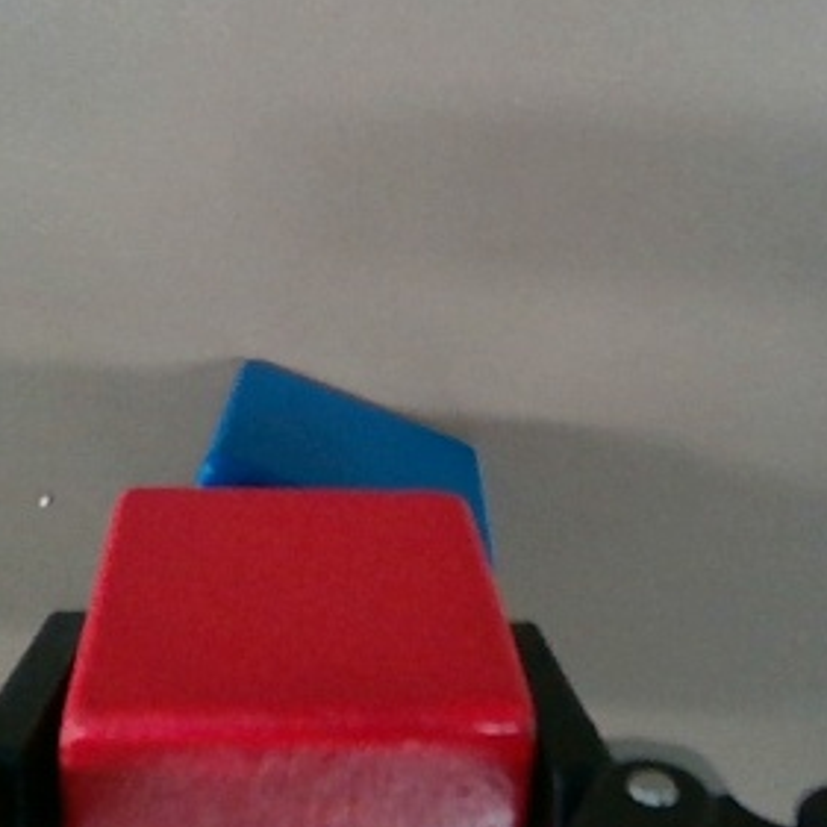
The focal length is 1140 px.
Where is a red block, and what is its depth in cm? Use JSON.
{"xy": [298, 728], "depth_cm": 11.9}
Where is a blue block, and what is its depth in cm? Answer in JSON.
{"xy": [292, 434], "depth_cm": 21.1}
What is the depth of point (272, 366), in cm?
22.8
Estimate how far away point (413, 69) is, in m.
0.21
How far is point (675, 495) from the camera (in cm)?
23.4
